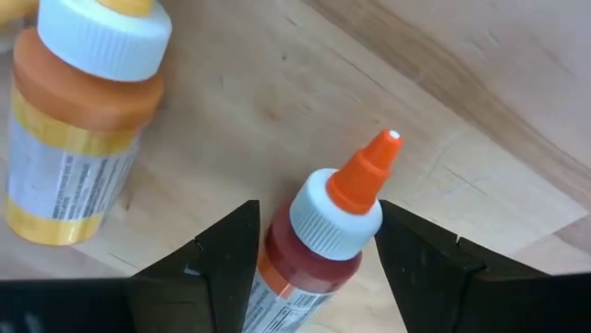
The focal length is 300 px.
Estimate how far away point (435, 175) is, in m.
0.103
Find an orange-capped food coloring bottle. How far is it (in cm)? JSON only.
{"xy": [323, 228], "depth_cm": 8.7}
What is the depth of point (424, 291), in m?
0.077
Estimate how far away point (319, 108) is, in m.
0.098
